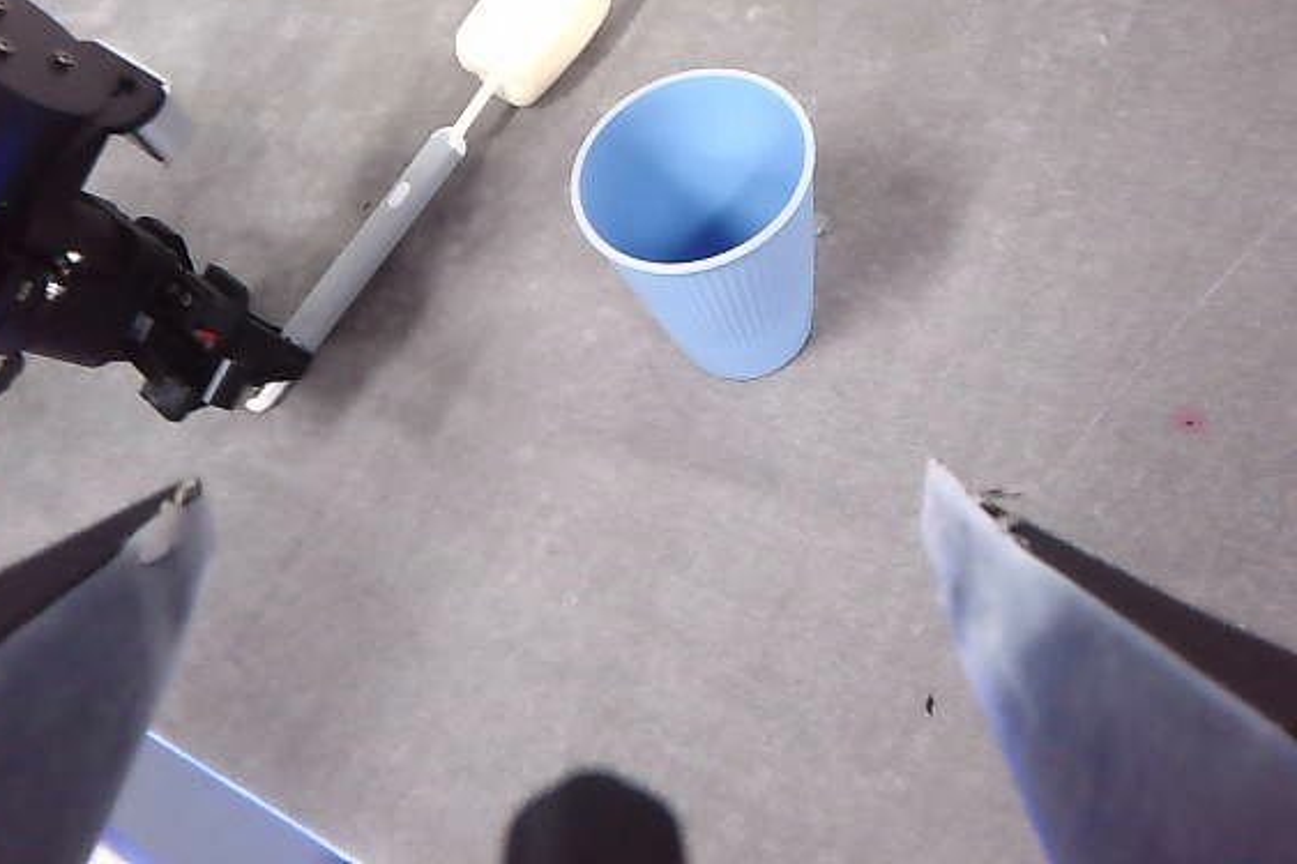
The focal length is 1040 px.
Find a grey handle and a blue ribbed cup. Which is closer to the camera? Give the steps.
Grey handle: pixel (434, 162), depth ≈ 49.9 cm
Blue ribbed cup: pixel (694, 173), depth ≈ 40.0 cm
Comparison: 40.0 < 49.9
Answer: blue ribbed cup
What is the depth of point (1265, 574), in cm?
32.9
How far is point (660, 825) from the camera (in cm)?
9.8
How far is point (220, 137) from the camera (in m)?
0.584
